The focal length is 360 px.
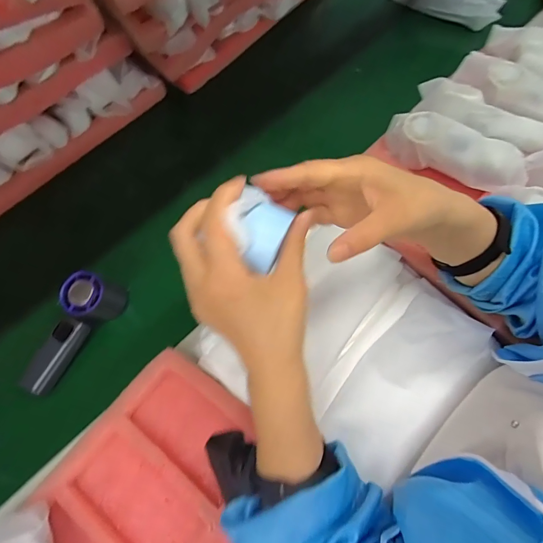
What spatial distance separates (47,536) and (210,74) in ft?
2.154

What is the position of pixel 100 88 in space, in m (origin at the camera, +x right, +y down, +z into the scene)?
(-0.255, -0.273, 0.547)

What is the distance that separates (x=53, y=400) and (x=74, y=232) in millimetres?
334

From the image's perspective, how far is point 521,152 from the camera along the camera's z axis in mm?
467

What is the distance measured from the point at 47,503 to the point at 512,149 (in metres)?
0.677

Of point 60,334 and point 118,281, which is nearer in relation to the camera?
point 60,334

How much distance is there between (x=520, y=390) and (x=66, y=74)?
0.660 m

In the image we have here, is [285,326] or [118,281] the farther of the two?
[118,281]

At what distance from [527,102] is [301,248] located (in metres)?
0.463

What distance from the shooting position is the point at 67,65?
50.2 centimetres

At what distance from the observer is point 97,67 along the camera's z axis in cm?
53.0

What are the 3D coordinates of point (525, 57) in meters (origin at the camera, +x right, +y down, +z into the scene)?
(0.375, -0.315, 0.516)

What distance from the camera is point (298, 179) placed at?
267mm

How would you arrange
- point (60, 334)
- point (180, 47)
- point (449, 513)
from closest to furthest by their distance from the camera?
point (449, 513) < point (60, 334) < point (180, 47)

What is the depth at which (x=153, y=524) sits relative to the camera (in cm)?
36.4

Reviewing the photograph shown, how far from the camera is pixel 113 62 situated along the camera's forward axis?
540 mm

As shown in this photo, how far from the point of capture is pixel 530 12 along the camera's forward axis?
743 millimetres

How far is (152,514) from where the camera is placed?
365 mm

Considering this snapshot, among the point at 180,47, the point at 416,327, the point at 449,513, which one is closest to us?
the point at 449,513

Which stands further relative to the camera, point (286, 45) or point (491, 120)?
point (286, 45)

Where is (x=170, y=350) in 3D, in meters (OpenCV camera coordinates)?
(-0.120, 0.095, 0.427)

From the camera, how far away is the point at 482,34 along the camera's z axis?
2.175 feet

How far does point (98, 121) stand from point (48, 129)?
6.8 cm
